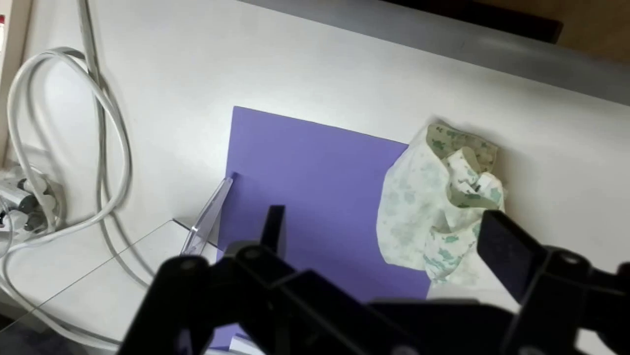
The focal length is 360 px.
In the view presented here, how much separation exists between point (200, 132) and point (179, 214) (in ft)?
0.36

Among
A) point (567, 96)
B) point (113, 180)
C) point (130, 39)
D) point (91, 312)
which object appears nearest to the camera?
point (567, 96)

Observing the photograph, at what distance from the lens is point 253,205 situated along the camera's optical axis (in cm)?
43.1

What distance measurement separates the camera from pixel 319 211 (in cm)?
41.6

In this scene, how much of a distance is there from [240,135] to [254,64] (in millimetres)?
80

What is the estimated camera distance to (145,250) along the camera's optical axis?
0.48 m

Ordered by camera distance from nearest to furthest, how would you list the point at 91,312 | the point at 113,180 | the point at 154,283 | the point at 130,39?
the point at 154,283 → the point at 130,39 → the point at 113,180 → the point at 91,312

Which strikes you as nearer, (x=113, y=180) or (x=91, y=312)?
(x=113, y=180)

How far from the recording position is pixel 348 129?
38.6 cm

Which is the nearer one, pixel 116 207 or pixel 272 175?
pixel 272 175

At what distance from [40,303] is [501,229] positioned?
2.181ft

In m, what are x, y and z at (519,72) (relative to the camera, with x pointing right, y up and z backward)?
(0.190, 0.100, -0.339)

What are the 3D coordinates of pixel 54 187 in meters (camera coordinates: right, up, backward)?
(-0.353, -0.011, -0.487)

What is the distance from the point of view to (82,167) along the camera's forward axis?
0.47 metres

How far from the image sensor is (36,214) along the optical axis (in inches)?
19.12

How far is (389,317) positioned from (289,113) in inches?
12.90

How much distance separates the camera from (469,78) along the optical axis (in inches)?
13.72

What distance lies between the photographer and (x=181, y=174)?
44.2cm

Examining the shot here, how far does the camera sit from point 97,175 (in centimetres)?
46.5

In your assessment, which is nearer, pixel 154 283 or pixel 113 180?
pixel 154 283

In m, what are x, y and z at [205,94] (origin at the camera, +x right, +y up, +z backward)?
(-0.126, 0.096, -0.410)

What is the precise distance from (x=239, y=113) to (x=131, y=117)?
0.465 ft

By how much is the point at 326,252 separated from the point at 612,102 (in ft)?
1.04
